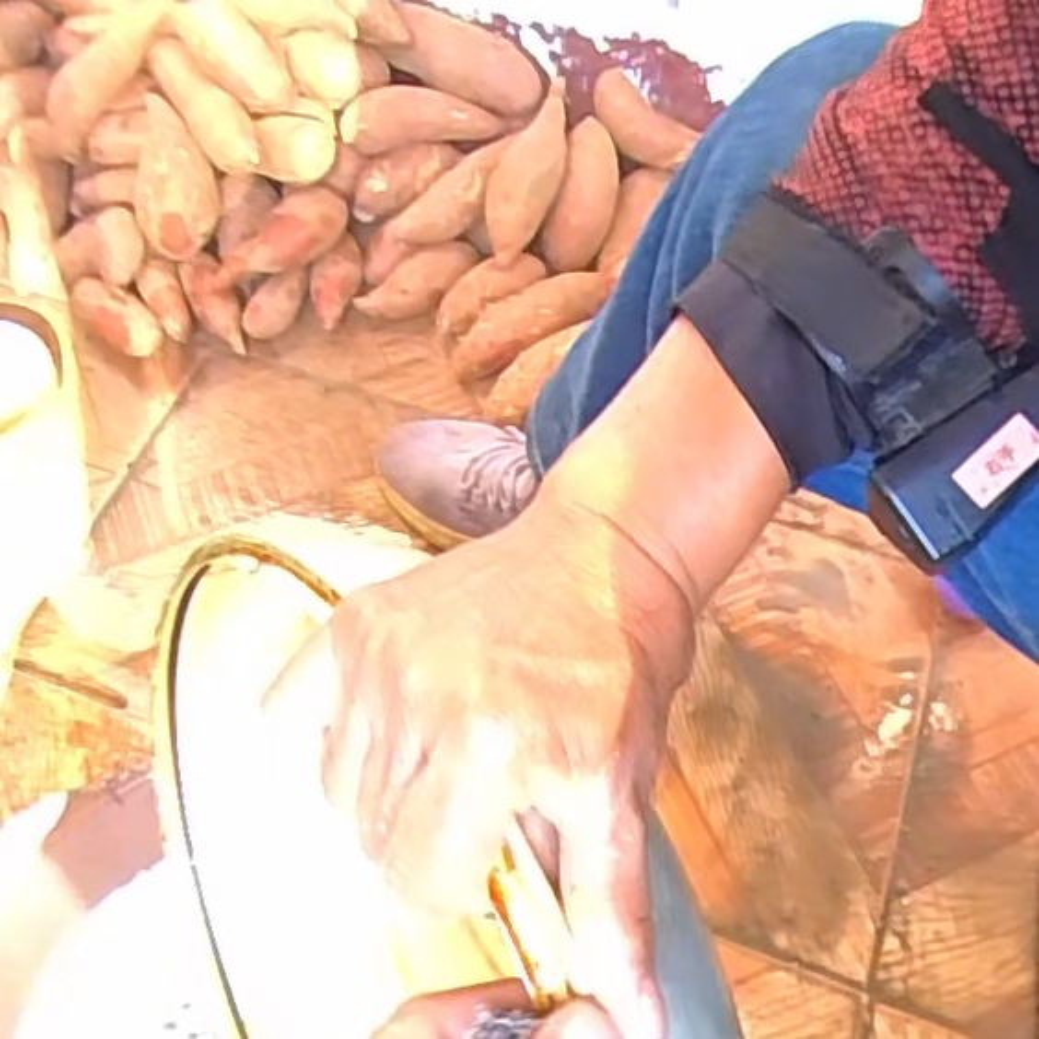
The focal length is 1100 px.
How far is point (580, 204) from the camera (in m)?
0.882
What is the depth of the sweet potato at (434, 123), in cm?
89.9
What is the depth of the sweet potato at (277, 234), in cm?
89.1
